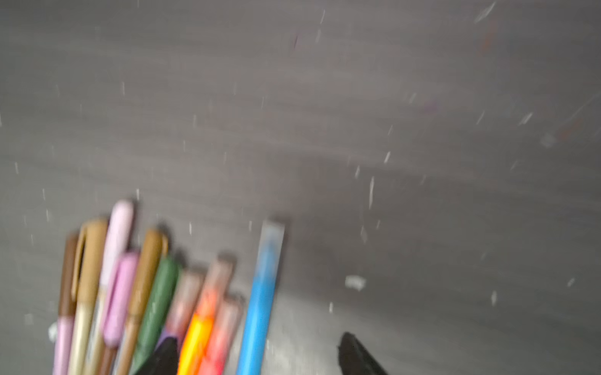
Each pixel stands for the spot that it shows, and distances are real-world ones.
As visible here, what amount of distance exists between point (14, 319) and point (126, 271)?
113 millimetres

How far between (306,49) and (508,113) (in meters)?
0.14

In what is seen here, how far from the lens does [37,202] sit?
18.0 cm

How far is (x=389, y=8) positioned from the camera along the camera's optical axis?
0.646 feet

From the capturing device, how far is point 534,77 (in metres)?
0.19

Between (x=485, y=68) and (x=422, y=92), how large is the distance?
4.1 centimetres

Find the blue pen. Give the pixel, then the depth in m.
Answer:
[256,328], 0.162 m

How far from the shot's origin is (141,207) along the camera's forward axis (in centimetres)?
17.9

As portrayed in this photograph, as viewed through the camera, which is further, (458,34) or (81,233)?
(458,34)

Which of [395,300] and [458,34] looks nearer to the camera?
[395,300]

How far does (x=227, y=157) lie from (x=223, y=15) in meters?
0.11

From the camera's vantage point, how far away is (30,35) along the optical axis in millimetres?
199

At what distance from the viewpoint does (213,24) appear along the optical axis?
0.652 feet

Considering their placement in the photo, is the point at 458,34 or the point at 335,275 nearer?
the point at 335,275

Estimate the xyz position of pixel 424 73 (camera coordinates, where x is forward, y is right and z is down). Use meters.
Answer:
(0.191, 0.081, -0.071)

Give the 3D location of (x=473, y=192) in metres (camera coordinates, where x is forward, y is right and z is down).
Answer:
(0.181, 0.107, 0.004)

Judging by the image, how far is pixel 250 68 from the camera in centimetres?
19.4

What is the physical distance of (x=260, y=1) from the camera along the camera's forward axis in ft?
0.66
